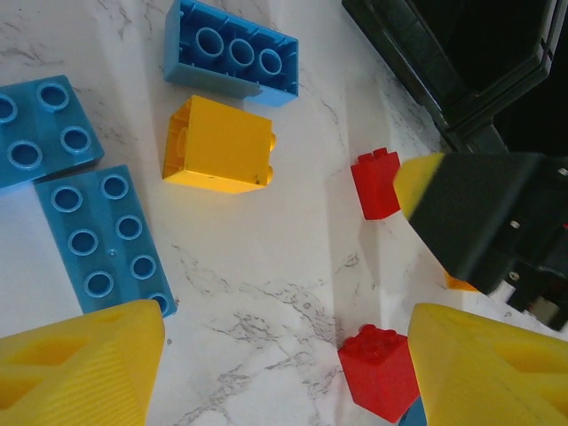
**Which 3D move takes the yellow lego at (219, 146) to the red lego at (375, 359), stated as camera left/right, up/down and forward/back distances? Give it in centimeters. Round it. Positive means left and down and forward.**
[-8, 11, 5]

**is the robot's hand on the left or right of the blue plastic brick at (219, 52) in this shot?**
right

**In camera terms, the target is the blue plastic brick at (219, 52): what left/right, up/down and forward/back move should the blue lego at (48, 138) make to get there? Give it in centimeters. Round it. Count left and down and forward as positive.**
[-5, -5, 4]

